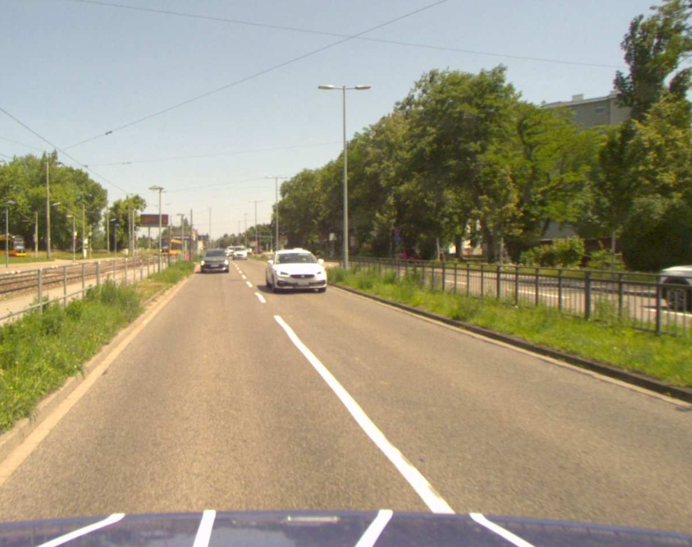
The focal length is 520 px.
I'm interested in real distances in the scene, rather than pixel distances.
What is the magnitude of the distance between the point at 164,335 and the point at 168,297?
6.96 metres

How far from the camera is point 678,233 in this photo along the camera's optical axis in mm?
28665

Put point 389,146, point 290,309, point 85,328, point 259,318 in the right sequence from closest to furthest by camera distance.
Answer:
point 85,328 < point 259,318 < point 290,309 < point 389,146

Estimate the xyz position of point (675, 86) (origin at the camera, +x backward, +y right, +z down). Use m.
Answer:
(-76.61, 38.80, -23.41)

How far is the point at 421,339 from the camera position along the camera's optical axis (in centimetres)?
1013

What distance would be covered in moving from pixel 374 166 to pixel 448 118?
17.0 meters

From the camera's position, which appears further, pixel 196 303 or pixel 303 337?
pixel 196 303

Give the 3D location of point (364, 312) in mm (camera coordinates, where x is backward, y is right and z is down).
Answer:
(-13543, 288, 971)

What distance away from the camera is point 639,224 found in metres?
29.9

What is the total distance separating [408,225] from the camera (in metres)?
54.6

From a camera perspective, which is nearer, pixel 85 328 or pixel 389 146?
pixel 85 328

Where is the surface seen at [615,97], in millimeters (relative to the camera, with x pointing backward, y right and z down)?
(-83487, 35372, -24538)

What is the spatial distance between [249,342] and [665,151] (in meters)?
39.6

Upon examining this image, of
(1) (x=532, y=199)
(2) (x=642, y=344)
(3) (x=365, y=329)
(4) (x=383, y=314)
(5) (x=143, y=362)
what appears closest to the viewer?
(5) (x=143, y=362)

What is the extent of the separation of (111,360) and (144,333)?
2.45 metres

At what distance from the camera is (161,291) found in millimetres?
16112

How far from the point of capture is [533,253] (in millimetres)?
40914

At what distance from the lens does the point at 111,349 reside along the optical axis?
7.49 m

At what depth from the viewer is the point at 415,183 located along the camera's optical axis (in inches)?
2011

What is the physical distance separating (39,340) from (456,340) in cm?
703

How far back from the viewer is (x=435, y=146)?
1738 inches

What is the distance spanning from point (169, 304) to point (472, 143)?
110 feet
